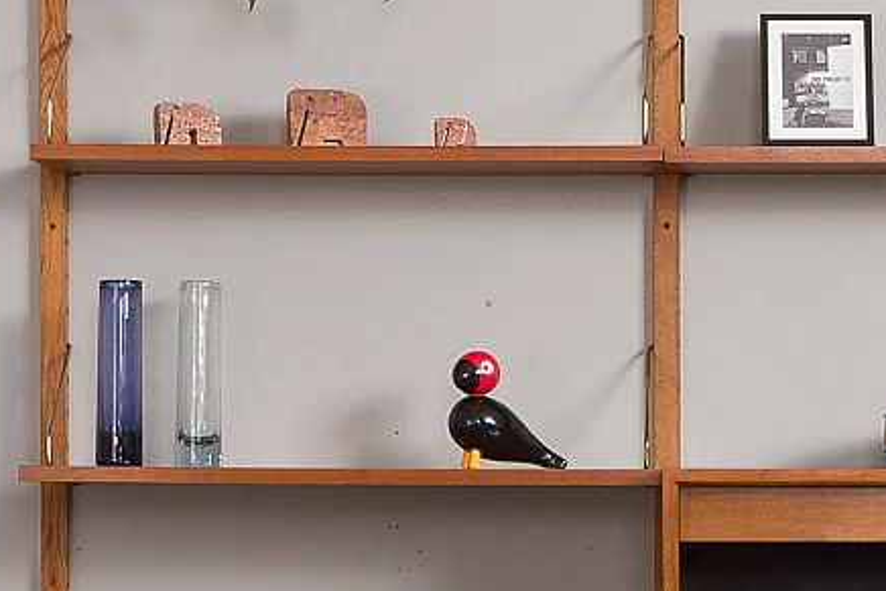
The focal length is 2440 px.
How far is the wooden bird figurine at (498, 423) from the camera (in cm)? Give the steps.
Edge pixels: (472, 350), (554, 469)
Physical size ~ 21.1 cm
Size in the image = sqrt((554 - 472)**2 + (469 - 350)**2) = 145 px
Depth = focal length * physical size / size in the image = 2440 * 21.1 / 145 = 355.1 cm
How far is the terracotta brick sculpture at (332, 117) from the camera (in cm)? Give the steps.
Edge pixels: (286, 117), (368, 117)
Physical size ~ 12.0 cm
Size in the image = 368 - 286 = 82 px
Depth = focal length * physical size / size in the image = 2440 * 12.0 / 82 = 357.1 cm
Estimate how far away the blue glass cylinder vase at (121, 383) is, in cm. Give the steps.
Edge pixels: (119, 279), (119, 465)
Physical size ~ 27.2 cm
Size in the image = 465 - 279 = 186 px
Depth = focal length * physical size / size in the image = 2440 * 27.2 / 186 = 356.8 cm
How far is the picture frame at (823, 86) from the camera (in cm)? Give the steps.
Edge pixels: (816, 14), (816, 143)
Physical size ~ 19.3 cm
Size in the image = 143 - 14 = 129 px
Depth = focal length * physical size / size in the image = 2440 * 19.3 / 129 = 365.1 cm
